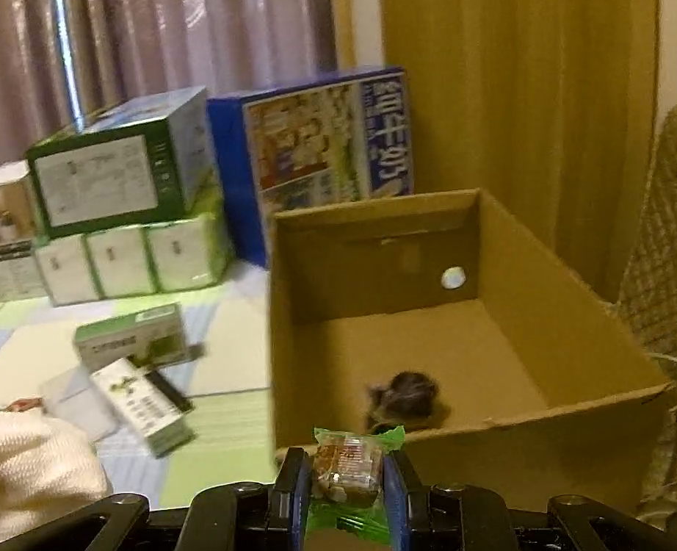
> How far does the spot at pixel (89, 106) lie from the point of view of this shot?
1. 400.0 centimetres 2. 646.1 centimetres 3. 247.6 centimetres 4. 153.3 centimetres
4
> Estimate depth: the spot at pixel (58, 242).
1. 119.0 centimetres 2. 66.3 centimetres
2
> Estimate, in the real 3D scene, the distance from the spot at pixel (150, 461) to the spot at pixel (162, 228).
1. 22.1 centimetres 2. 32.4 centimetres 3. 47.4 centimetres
2
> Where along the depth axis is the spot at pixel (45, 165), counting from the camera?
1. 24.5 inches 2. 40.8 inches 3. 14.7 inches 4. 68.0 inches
1
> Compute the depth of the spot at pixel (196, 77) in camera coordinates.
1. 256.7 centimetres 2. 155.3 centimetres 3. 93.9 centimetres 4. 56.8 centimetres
2
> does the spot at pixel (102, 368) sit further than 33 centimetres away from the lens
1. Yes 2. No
1
